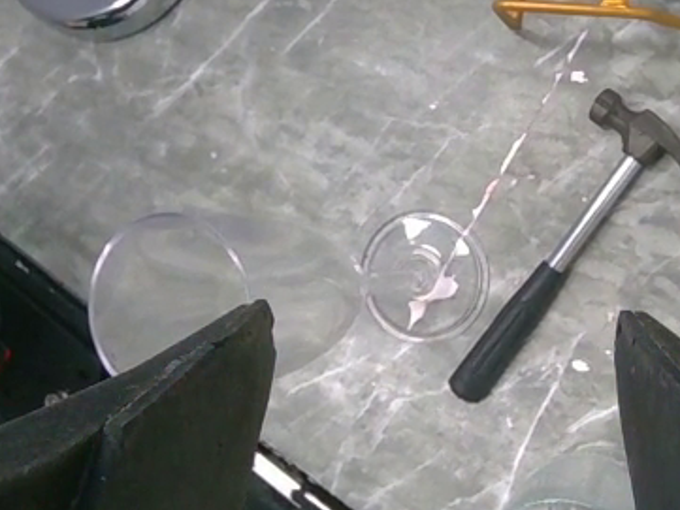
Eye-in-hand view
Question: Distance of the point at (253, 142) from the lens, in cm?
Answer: 46.7 cm from the camera.

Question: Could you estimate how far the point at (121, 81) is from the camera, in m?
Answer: About 0.504 m.

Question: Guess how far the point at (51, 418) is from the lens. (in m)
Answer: 0.099 m.

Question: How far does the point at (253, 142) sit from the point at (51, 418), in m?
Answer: About 0.377 m apart.

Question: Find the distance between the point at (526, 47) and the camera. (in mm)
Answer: Estimated at 400 mm.

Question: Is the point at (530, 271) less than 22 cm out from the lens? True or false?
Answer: False

